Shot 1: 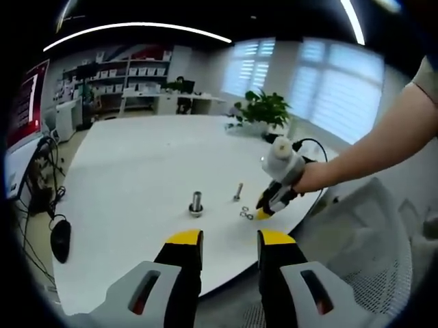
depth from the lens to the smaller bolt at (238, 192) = 42 cm.
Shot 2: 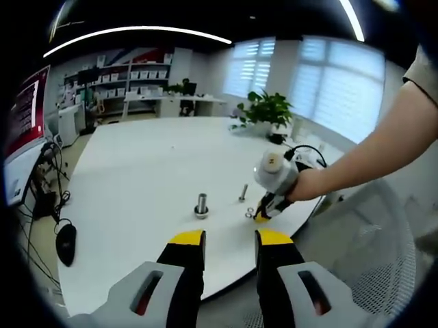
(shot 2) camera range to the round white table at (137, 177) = 41 cm.
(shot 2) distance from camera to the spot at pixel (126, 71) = 316 cm.
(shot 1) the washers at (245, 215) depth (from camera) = 38 cm.
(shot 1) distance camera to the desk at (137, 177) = 40 cm.
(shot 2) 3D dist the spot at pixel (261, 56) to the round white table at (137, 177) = 376 cm.
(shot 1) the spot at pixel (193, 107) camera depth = 382 cm.
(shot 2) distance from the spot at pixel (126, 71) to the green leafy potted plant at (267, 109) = 516 cm.
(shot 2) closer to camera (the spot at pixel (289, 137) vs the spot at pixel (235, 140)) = The spot at pixel (235, 140).
